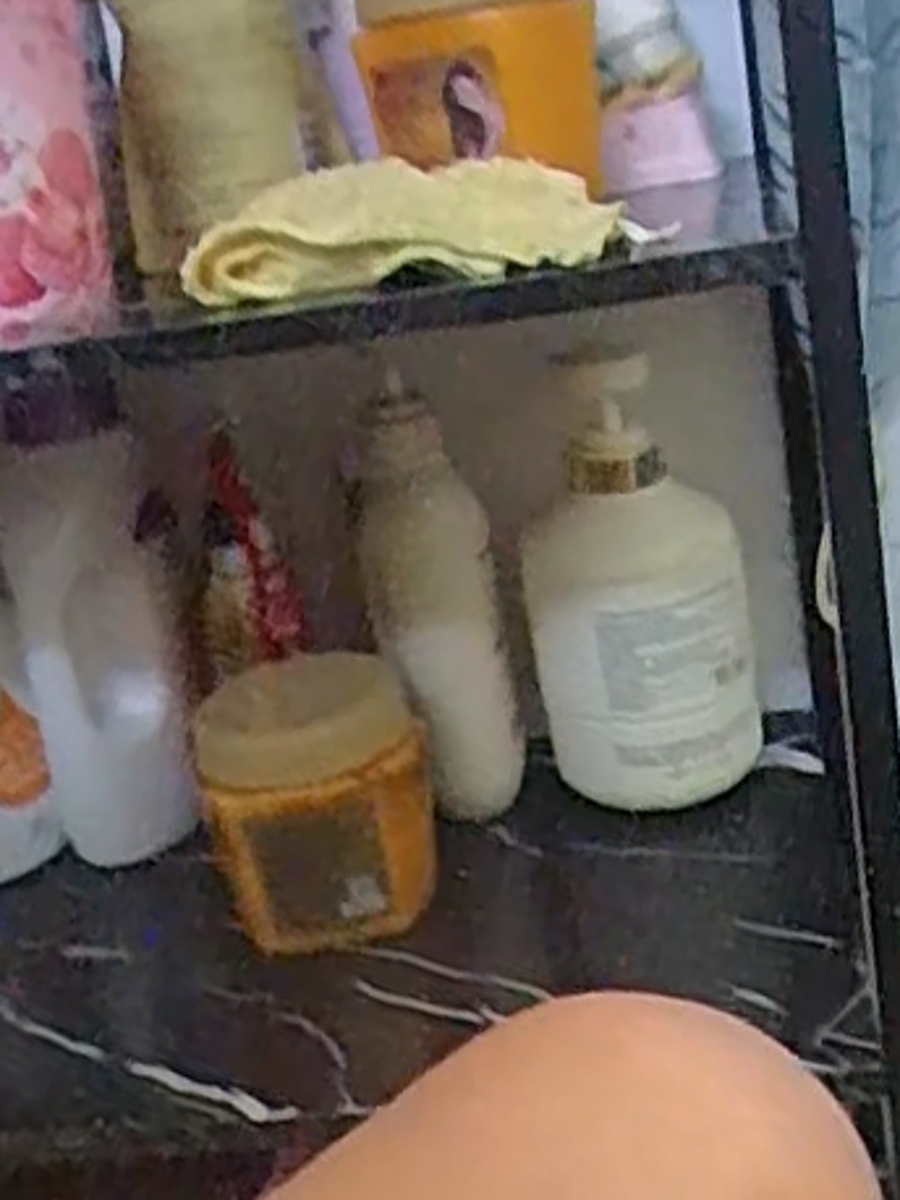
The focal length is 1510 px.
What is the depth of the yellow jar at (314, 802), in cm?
64.9
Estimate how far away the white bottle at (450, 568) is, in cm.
71.4
